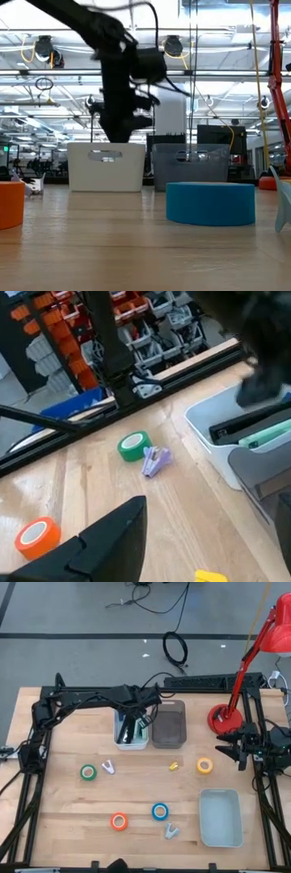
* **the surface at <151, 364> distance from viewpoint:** 234.6 centimeters
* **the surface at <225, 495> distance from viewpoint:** 41.5 centimeters
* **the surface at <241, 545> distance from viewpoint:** 33.9 centimeters
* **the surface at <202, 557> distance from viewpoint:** 34.9 centimeters
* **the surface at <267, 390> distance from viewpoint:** 33.0 centimeters
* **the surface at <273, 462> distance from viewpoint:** 37.3 centimeters
